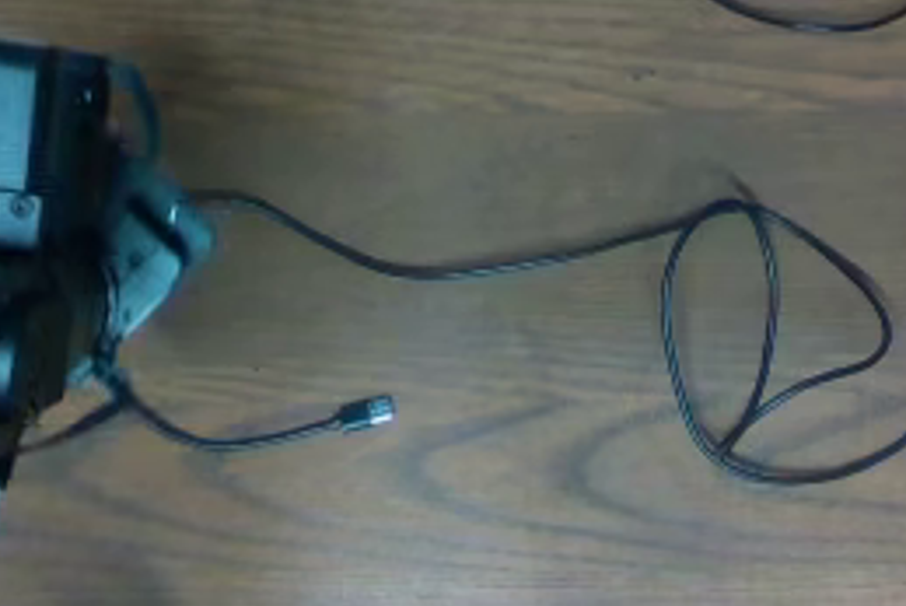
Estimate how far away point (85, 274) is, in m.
0.601
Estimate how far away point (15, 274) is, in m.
0.481
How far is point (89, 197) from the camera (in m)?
0.556
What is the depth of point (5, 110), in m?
0.516
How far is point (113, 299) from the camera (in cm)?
64.6
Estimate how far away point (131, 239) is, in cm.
64.5
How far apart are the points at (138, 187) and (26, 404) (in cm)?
18.8
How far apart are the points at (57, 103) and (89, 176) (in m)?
0.030
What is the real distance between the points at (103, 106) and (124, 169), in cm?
11.5
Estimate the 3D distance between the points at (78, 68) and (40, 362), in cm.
10.5
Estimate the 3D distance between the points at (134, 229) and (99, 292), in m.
0.039
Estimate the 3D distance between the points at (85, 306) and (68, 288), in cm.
2.3
